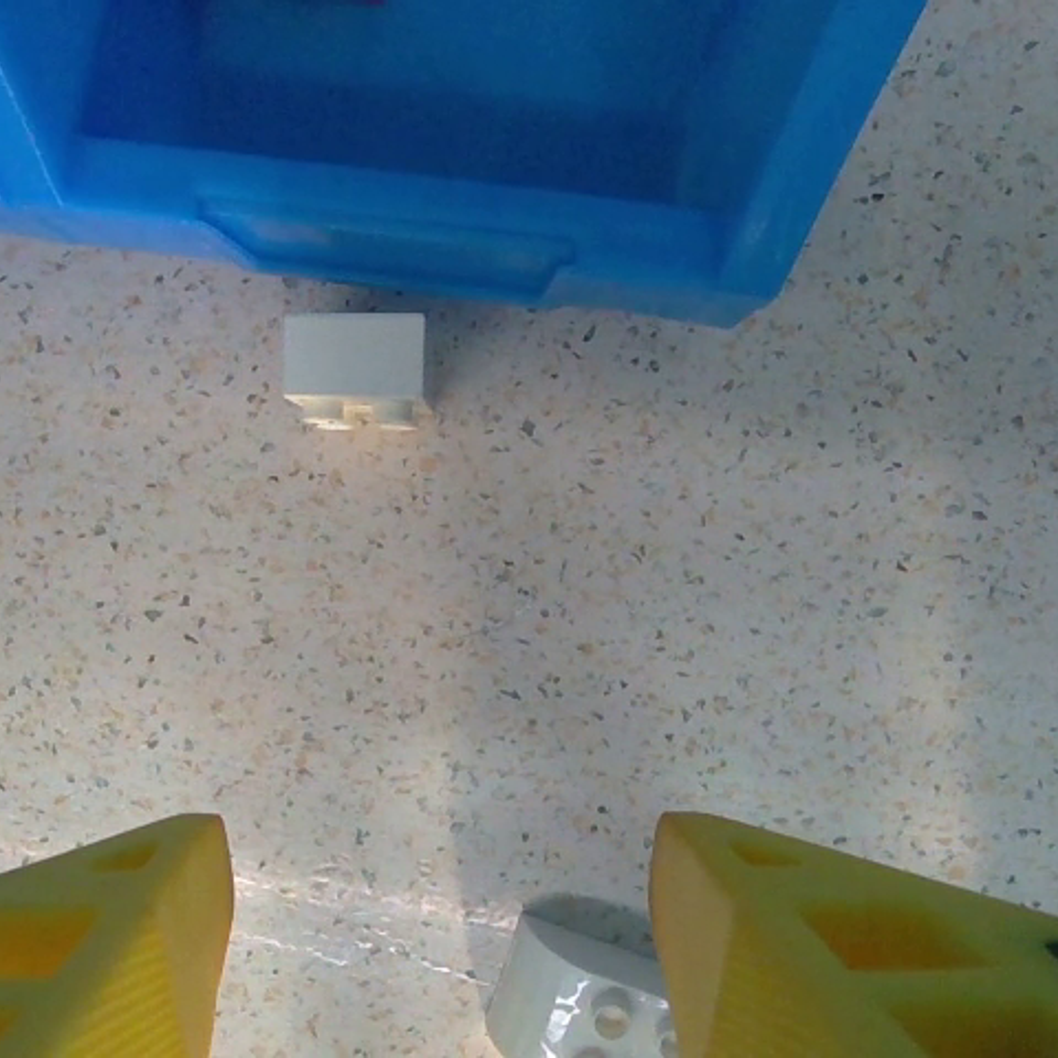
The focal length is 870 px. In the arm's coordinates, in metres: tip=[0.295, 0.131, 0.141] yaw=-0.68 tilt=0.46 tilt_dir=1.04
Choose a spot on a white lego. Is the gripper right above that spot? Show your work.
White lego: at (353, 364)
Where the gripper would land: (472, 669)
Offset right in the picture ~ -0.025 m
Offset up in the picture ~ 0.072 m
Picture right, in the arm's axes = (cos(yaw), sin(yaw)) = (cos(-0.68), sin(-0.68)) = (0.778, -0.629)
Picture up, in the arm's axes = (-sin(yaw), cos(yaw)) = (0.629, 0.778)
Move = offset right * picture right + offset up * picture up = -0.025 * (0.778, -0.629) + 0.072 * (0.629, 0.778) = (0.026, 0.072) m
Goal = tip + move = (0.295, 0.131) + (0.026, 0.072) = (0.321, 0.203) m
Distance to move = sqrt(0.026**2 + 0.072**2) = 0.077 m
Lined up (within 0.02 m)? 0.077 >= 0.02, so no
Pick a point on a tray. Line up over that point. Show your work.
Tray: at (382, 221)
Where the gripper would land: (472, 669)
Offset right in the picture ~ -0.015 m
Offset up in the picture ~ 0.095 m
Picture right, in the arm's axes = (cos(yaw), sin(yaw)) = (cos(-0.68), sin(-0.68)) = (0.778, -0.629)
Picture up, in the arm's axes = (-sin(yaw), cos(yaw)) = (0.629, 0.778)
Move = offset right * picture right + offset up * picture up = -0.015 * (0.778, -0.629) + 0.095 * (0.629, 0.778) = (0.048, 0.083) m
Goal = tip + move = (0.295, 0.131) + (0.048, 0.083) = (0.343, 0.214) m
Distance to move = sqrt(0.048**2 + 0.083**2) = 0.096 m
Lined up already (within 0.02 m)? 0.096 >= 0.02, so no
